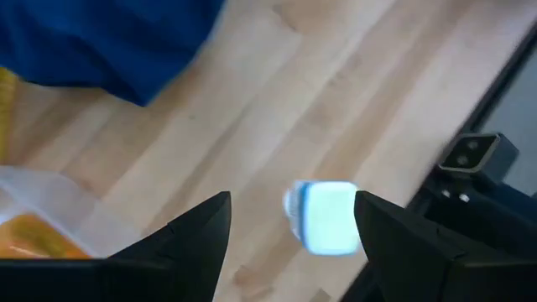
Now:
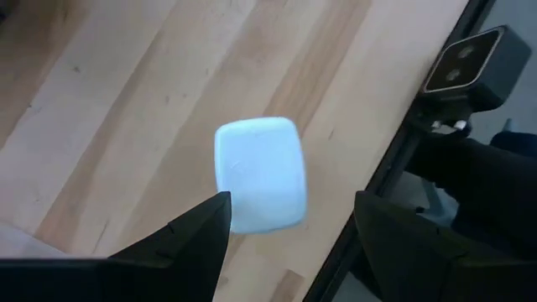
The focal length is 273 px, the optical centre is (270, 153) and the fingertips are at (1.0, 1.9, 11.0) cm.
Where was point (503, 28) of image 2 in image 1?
[500, 135]
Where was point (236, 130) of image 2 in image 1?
[319, 190]
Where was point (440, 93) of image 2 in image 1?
[450, 171]
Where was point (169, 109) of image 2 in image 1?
[252, 155]
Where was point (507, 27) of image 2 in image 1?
[502, 135]
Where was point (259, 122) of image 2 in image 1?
[332, 186]
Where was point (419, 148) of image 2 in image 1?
[430, 209]
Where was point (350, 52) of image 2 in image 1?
[387, 129]
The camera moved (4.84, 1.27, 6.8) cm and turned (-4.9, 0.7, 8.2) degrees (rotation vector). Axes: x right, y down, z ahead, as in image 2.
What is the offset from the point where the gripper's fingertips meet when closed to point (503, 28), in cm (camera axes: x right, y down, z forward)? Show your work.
In image 1: (500, 135)
Lens distortion: small
With the camera's turn undone = (500, 135) rotated by (4.9, -0.7, -8.2) degrees = (491, 79)
Shift in y = 79 − 28 = 51 px
Pixels from centre = 79 − 153 = -74 px
Depth = (focal length × move down − pixels from centre × move ahead) / shift = (273 × 1.27 − (-74) × 6.8) / 51 = (346.71 − (-503.2)) / 51 = 849.91 / 51 = 16.7 cm
Right of the camera ≈ 14.5 cm
Down from the camera ≈ -7.8 cm
From the fingertips = (right, down, depth) − fingertips = (14.5, -7.8, 16.7) − (1.0, 1.9, 11.0) = (13.5, -9.7, 5.7) cm
Between the fingers? no
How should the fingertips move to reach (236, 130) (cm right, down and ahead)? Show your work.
In image 1: (319, 190)
Lens distortion: small
With the camera's turn undone = (319, 190) rotated by (4.9, -0.7, -8.2) degrees = (318, 159)
Shift in x = 318 − 236 = 82 px
Pixels from centre = 318 − 270 = 48 px
Depth = (focal length × move right − pixels from centre × move ahead) / shift = (273 × 4.84 − 48 × 6.8) / 82 = (1321.32 − 326.4) / 82 = 994.92 / 82 = 12.1 cm
Right of the camera = (x − centre x) × depth / focal length = (236 − 270) × 12.1 / 273 = -1.5 cm
Down from the camera = (y − centre y) × depth / focal length = (130 − 153) × 12.1 / 273 = -1.0 cm
From the fingertips = (right, down, depth) − fingertips = (-1.5, -1.0, 12.1) − (1.0, 1.9, 11.0) = (-2.5, -2.9, 1.1) cm
Between the fingers? no
